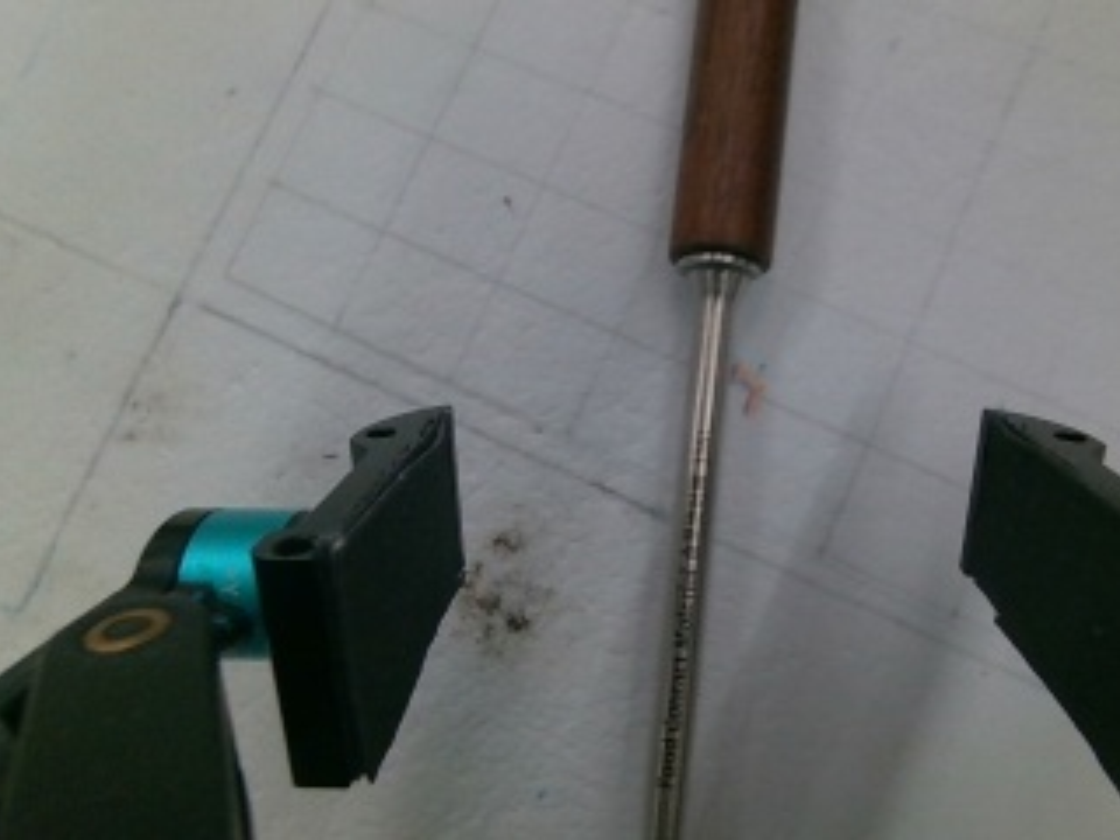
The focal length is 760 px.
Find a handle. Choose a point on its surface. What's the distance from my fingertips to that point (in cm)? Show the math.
Where the fingertips would meet: pixel (705, 470), depth ~ 11.4 cm
Handle: pixel (729, 222), depth ~ 12.0 cm
Ahead = object depth - fingertip depth = 12.0 - 11.4 = 0.6 cm
Right of the fingertips ~ 0.4 cm
Down from the fingertips ~ -3.9 cm
Distance = sqrt(ahead**2 + right**2 + down**2) = sqrt(0.6**2 + 0.4**2 + (-3.9)**2) = 4.0 cm
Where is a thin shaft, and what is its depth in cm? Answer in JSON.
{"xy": [719, 274], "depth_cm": 12.2}
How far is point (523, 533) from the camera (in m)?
0.131
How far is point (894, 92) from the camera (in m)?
0.136
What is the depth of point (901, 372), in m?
0.131
